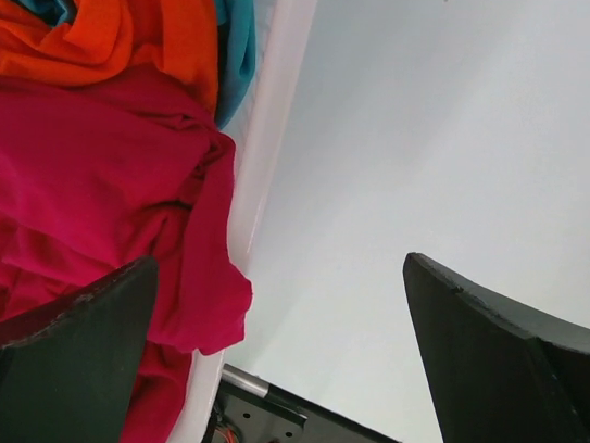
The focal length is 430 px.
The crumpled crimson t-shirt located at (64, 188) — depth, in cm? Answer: 16.1
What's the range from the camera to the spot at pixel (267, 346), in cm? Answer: 34.0
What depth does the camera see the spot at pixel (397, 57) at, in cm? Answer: 24.3
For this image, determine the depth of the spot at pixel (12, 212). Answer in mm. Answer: 169
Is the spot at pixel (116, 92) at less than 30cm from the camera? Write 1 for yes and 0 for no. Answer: 1
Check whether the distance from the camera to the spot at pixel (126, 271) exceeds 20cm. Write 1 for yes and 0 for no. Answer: 0
